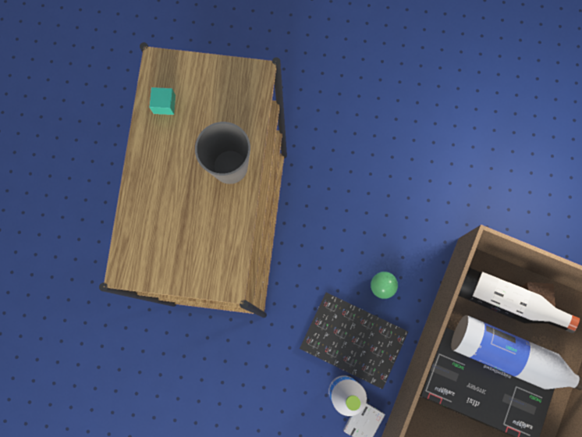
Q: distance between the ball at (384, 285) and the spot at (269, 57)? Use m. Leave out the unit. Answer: 0.68
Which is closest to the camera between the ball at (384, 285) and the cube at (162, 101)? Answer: cube
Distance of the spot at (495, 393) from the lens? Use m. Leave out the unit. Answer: 1.63
